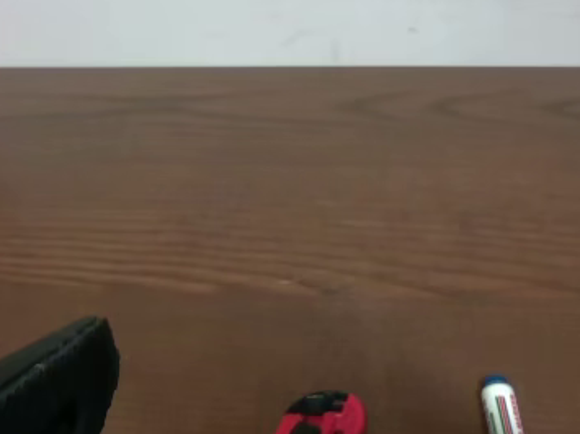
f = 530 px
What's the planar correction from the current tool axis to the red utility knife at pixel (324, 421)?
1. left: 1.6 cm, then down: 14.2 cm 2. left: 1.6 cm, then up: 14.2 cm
1
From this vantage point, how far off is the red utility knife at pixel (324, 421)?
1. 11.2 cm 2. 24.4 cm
2
